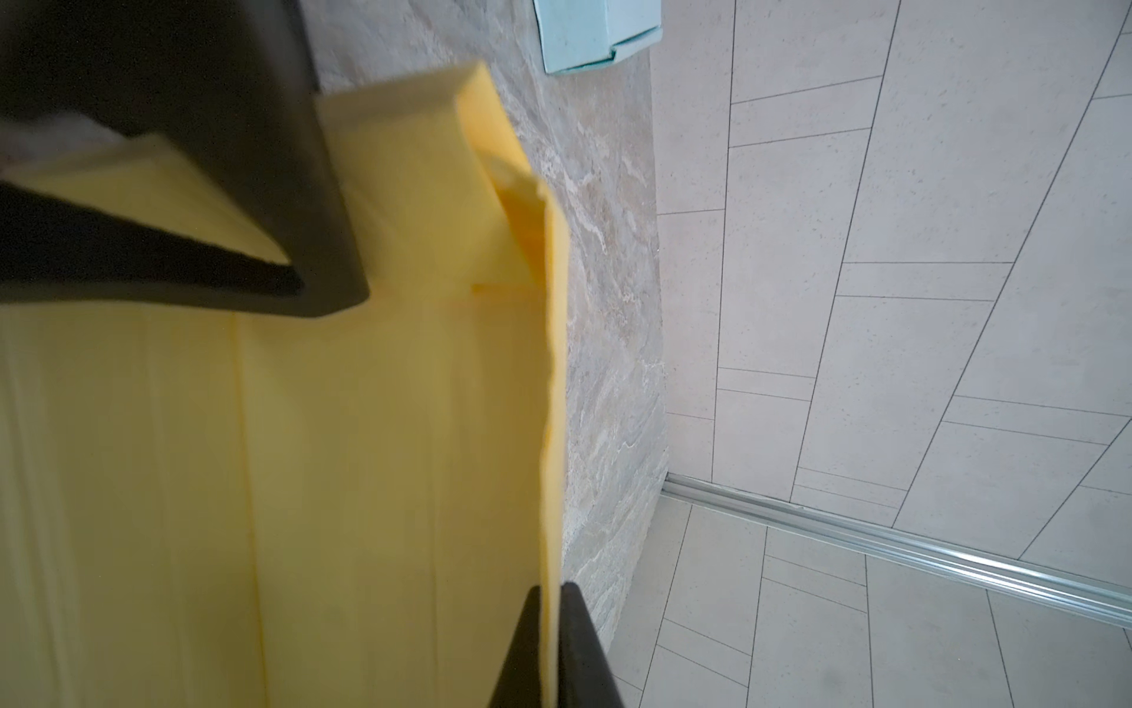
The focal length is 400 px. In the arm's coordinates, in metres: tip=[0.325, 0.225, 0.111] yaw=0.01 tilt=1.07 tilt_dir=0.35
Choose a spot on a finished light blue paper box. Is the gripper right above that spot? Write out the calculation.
Finished light blue paper box: pixel (591, 33)
Where the gripper would land: (303, 508)
Gap right in the image: about 0.153 m
Gap up in the image: about 0.203 m
Image right, in the arm's axes = (cos(yaw), sin(yaw)) = (cos(0.01), sin(0.01)) = (1.000, 0.010)
Image up, in the arm's axes = (-sin(yaw), cos(yaw)) = (-0.010, 1.000)
Move = gap right * image right + gap up * image up = 0.153 * (1.000, 0.010) + 0.203 * (-0.010, 1.000) = (0.151, 0.205) m
Goal = tip + move = (0.325, 0.225) + (0.151, 0.205) = (0.476, 0.430) m
Distance to move = sqrt(0.151^2 + 0.205^2) = 0.255 m
Lined up (within 0.02 m)? 0.255 >= 0.02, so no
